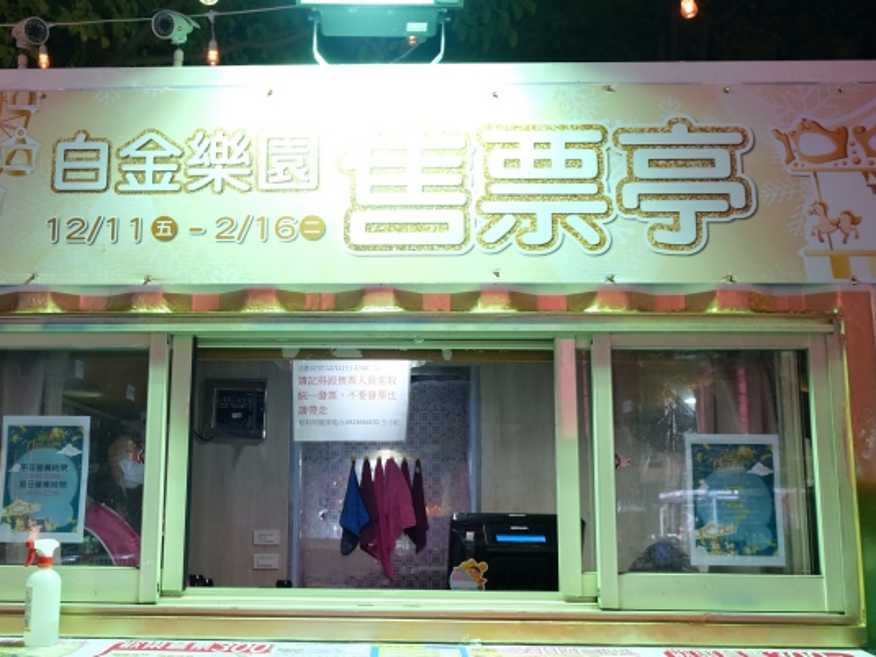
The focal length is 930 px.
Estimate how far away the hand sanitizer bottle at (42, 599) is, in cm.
205.8
